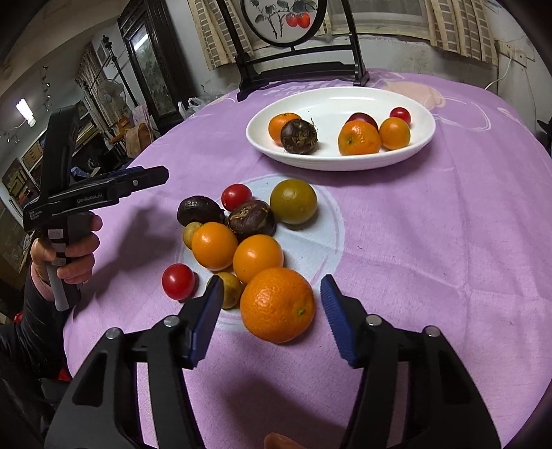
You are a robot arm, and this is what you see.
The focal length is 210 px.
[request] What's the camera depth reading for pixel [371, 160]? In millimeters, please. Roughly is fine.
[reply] 163
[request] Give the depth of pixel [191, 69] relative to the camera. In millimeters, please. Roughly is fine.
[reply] 1260
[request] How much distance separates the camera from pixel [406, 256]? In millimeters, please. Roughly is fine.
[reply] 130
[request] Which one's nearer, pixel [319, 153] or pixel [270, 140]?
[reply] pixel [319, 153]
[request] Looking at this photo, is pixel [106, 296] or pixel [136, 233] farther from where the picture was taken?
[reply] pixel [136, 233]
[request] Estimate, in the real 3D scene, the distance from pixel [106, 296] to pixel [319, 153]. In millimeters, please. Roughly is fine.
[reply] 309
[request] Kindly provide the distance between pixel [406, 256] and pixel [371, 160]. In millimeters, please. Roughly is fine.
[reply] 86
